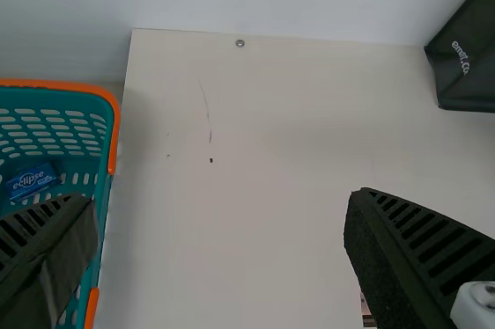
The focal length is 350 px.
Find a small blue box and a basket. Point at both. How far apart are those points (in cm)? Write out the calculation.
Small blue box: at (34, 179), depth ≈ 55.3 cm
Basket: at (20, 122), depth ≈ 49.2 cm
Difference in the image plane ≈ 8.6 cm
Depth difference = 55.3 - 49.2 = 6.1 cm
Straight-line distance = √(difference in the image plane² + depth difference²) = √(8.6² + 6.1²) = 10.5 cm
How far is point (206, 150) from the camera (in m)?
0.48
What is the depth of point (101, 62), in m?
0.60
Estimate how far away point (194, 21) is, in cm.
53.9
